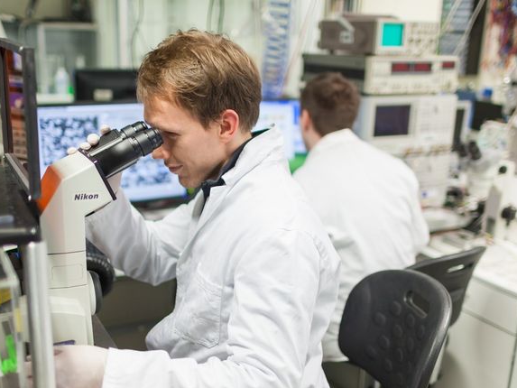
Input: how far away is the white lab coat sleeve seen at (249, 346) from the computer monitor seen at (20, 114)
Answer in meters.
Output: 0.51 metres
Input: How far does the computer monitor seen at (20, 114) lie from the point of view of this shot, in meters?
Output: 1.39 metres
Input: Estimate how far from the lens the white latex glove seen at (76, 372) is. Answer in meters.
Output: 1.43 metres
